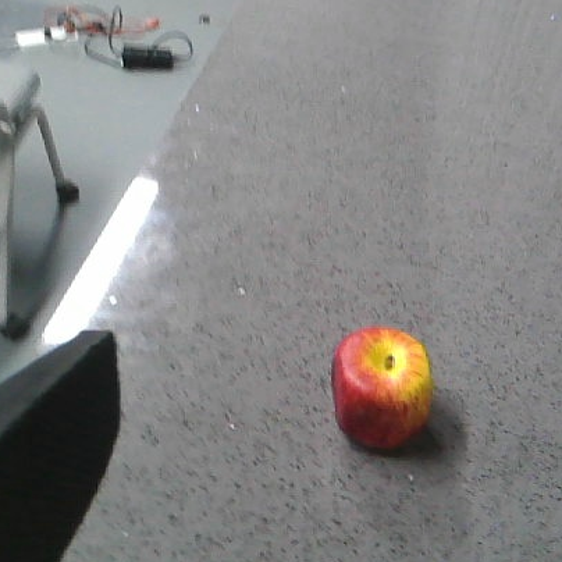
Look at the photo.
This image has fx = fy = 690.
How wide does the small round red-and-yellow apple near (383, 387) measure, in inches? Approximately 2.5in.
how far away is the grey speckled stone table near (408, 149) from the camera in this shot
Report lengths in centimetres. Approximately 78.7cm.
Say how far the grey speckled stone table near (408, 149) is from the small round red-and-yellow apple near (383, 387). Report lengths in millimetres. Approximately 400mm.
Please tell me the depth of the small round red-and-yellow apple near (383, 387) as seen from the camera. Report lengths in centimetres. Approximately 43.3cm.
